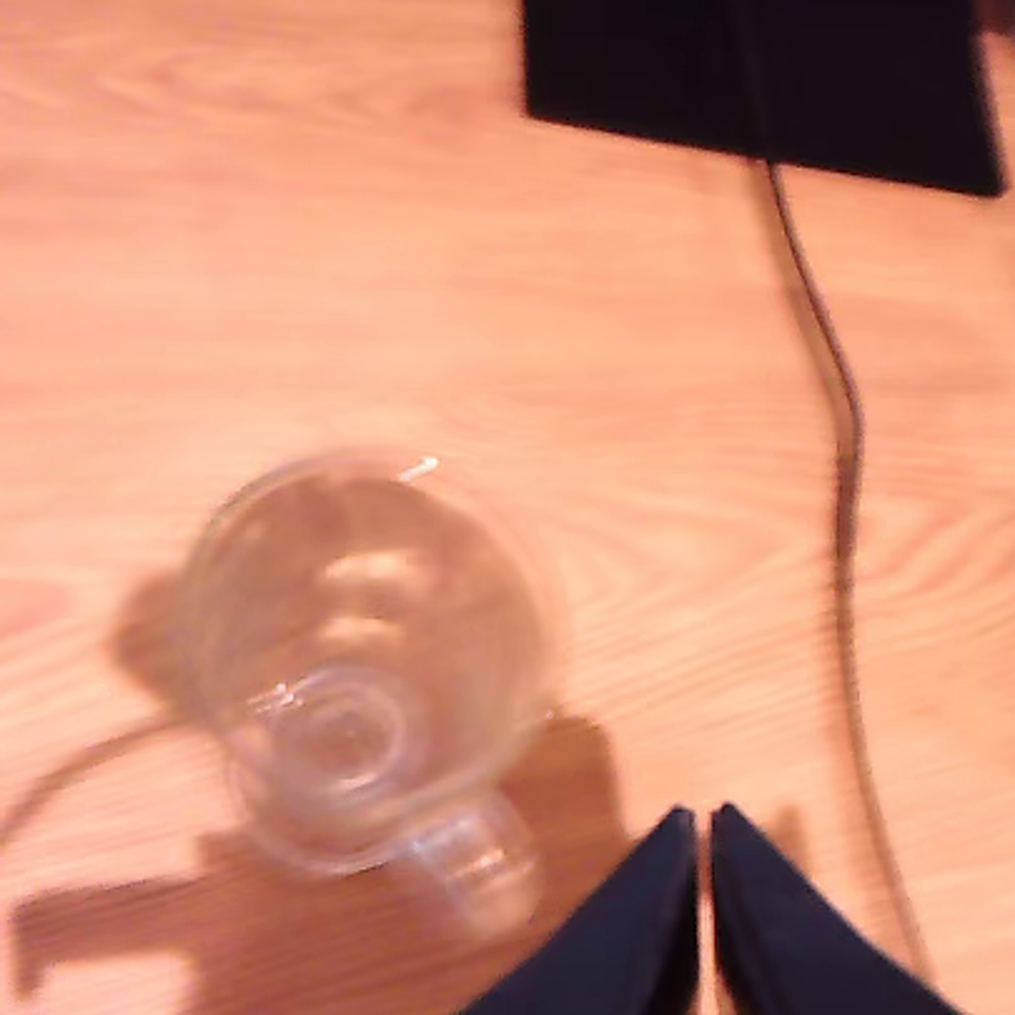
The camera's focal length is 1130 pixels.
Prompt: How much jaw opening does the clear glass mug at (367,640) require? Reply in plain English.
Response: I'd say 94mm.

